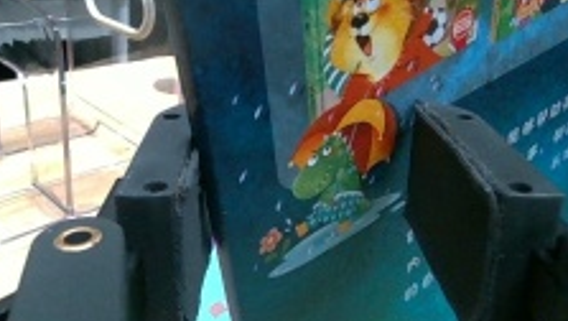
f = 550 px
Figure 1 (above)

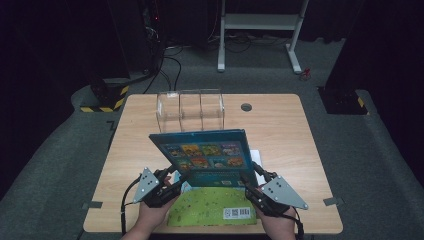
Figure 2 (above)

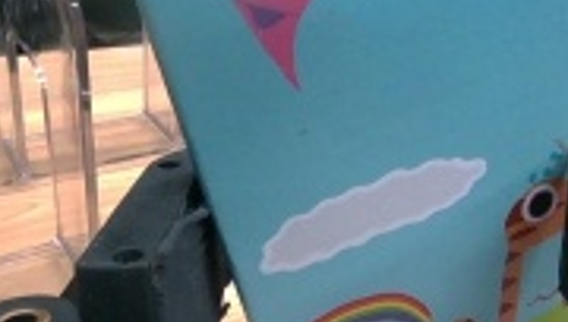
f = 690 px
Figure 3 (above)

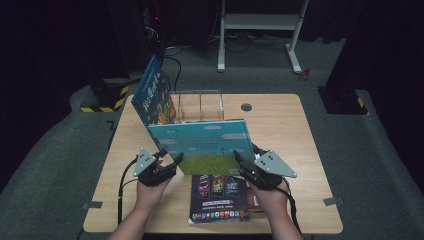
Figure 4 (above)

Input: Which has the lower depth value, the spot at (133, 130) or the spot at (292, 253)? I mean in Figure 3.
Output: The spot at (292, 253) is nearer the lens.
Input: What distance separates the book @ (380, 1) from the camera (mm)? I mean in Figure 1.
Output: The depth is 81 mm.
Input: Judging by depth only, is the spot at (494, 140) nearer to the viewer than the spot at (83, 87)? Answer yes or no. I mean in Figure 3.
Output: yes
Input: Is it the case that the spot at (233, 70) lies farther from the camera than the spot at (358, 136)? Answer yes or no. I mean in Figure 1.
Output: no
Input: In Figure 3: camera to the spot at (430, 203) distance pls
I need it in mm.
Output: Its depth is about 93 mm.
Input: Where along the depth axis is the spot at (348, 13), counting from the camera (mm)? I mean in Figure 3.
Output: Close to 76 mm.
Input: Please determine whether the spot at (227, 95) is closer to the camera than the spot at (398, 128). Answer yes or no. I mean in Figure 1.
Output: yes
